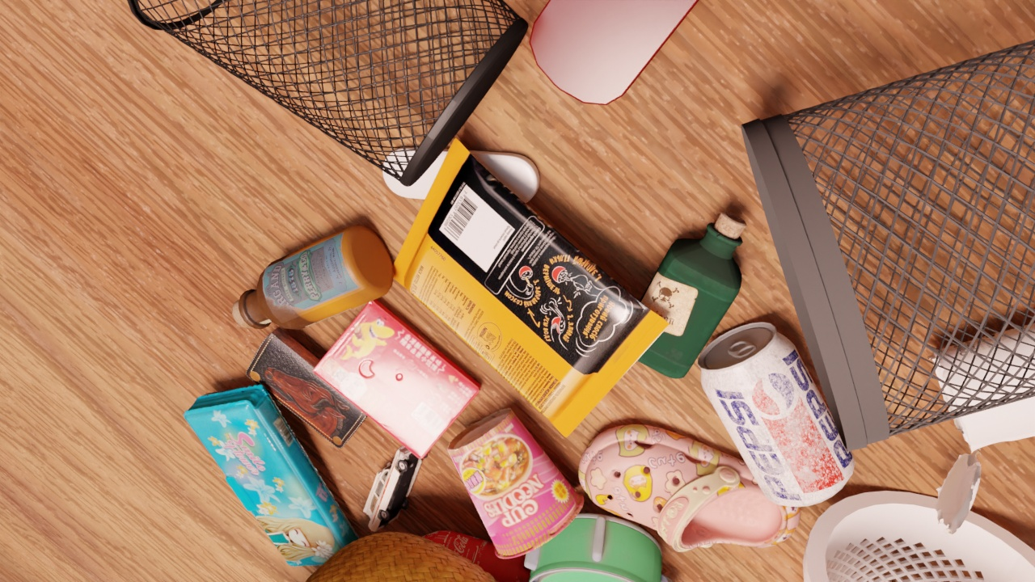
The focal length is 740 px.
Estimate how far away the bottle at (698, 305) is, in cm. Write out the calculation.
Opposite edges: (735, 219), (648, 367)
True size: about 13.5 cm
Size in pixels = sqrt((735 - 648)^2 + (367 - 219)^2) = 172 px
Depth = focal length * true size / size in pixels = 740 * 13.5 / 172 = 58.1 cm
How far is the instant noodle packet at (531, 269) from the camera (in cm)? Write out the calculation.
Opposite edges: (420, 209), (617, 382)
True size: about 21.8 cm
Size in pixels = sqrt((617 - 420)^2 + (382 - 209)^2) = 262 px
Depth = focal length * true size / size in pixels = 740 * 21.8 / 262 = 61.6 cm
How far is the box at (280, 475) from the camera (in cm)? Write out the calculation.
Opposite edges: (214, 392), (325, 562)
True size: about 21.4 cm
Size in pixels = sqrt((325 - 214)^2 + (562 - 392)^2) = 203 px
Depth = focal length * true size / size in pixels = 740 * 21.4 / 203 = 78.0 cm
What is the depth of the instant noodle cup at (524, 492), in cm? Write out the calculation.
Opposite edges: (481, 419), (548, 541)
True size: about 12.9 cm
Size in pixels = sqrt((548 - 481)^2 + (541 - 419)^2) = 139 px
Depth = focal length * true size / size in pixels = 740 * 12.9 / 139 = 68.7 cm
